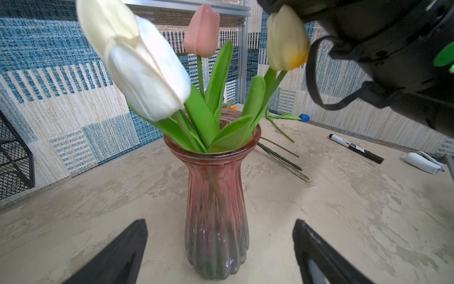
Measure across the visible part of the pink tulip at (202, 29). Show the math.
Real size ≈ 3.0 cm
Edges: (189, 25), (218, 35)
Apparent size = √((218 - 189)² + (35 - 25)²) = 31 px
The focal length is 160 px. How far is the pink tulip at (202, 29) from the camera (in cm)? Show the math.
Depth = focal length × real size / apparent size = 160 × 3.0 / 31 = 15.5 cm
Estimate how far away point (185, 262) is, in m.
0.252
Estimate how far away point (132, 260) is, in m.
0.083
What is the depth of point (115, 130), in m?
0.484
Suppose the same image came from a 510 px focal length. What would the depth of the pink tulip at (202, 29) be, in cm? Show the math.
Depth = focal length × real size / apparent size = 510 × 3.0 / 31 = 49.4 cm
